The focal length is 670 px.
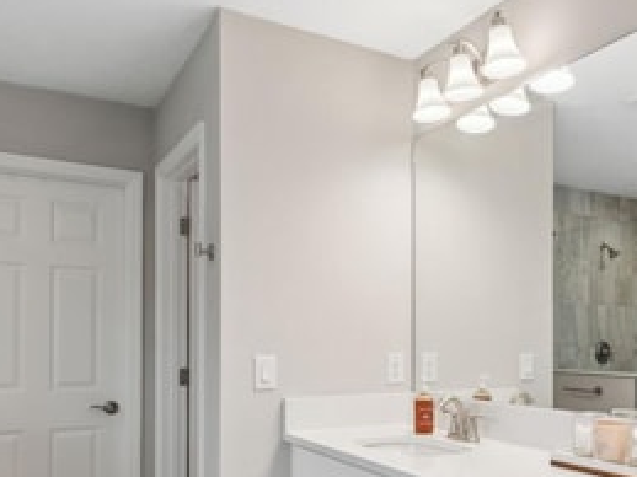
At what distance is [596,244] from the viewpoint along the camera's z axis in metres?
1.88

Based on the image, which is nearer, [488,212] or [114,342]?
[488,212]

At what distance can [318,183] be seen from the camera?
8.56 ft

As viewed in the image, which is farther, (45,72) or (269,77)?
(45,72)

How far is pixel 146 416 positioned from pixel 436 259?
1.72m

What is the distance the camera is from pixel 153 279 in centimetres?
348

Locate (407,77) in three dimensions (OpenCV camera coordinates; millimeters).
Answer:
(385, -651, 2835)

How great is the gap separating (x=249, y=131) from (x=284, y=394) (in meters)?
0.95

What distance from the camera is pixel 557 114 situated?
6.84 ft

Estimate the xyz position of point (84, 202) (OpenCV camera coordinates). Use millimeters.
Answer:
(-1090, -149, 3501)

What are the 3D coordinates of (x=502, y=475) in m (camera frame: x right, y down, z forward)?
(0.48, 0.62, 1.65)

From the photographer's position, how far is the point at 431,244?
265cm

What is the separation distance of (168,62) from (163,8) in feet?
1.62

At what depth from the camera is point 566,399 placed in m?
1.98

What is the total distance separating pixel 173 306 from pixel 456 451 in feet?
5.66

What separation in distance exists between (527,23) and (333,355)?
1352 millimetres

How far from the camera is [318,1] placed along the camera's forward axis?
8.00 feet

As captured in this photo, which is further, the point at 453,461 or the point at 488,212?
the point at 488,212

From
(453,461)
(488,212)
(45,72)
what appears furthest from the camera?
(45,72)

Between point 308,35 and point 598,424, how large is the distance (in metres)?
1.77

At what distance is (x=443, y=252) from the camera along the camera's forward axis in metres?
2.60

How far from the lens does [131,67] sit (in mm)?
3148

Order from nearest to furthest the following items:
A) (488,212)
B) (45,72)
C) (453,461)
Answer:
(453,461), (488,212), (45,72)
